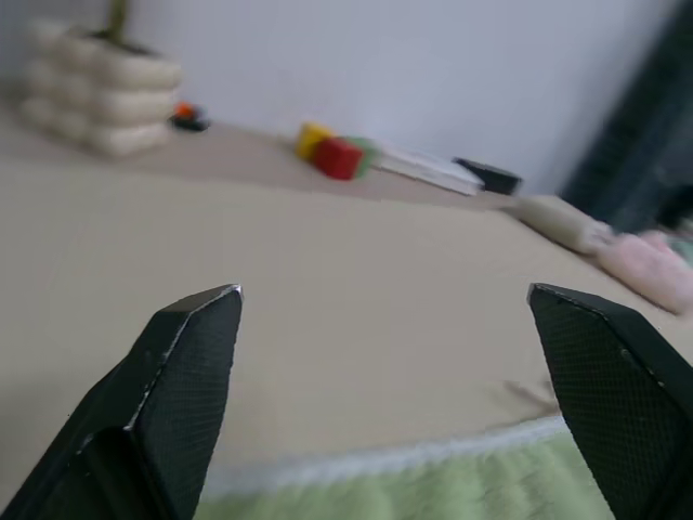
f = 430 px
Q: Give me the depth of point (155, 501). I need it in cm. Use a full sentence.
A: The camera is separated from point (155, 501) by 6.1 cm.
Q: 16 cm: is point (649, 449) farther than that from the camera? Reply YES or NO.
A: NO
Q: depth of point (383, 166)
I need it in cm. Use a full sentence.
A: From where the picture was taken, point (383, 166) is about 65.4 cm away.
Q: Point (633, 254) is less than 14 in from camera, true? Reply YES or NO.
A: NO
